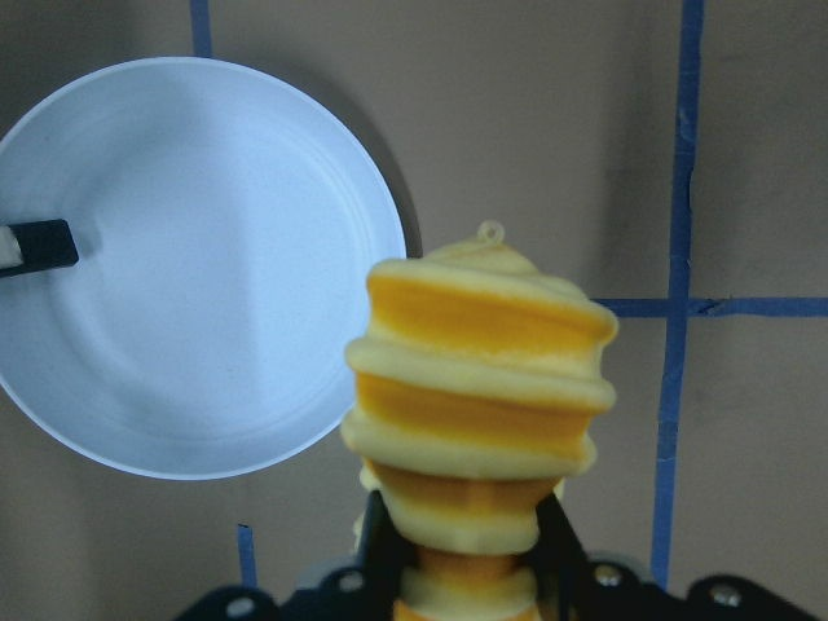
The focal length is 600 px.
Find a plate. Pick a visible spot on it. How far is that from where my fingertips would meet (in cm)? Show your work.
Where the fingertips would meet: pixel (460, 527), depth ≈ 16.0 cm
Plate: pixel (230, 216), depth ≈ 33.1 cm
Ahead = object depth − fingertip depth = 33.1 − 16.0 = 17.1 cm
Right of the fingertips ≈ -11.4 cm
Down from the fingertips ≈ -10.9 cm
Straight-line distance = √(ahead² + right² + down²) = √(17.1² + (-11.4)² + (-10.9)²) = 23.3 cm
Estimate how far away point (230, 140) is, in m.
0.320
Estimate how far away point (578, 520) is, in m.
0.343
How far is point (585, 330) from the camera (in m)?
0.138
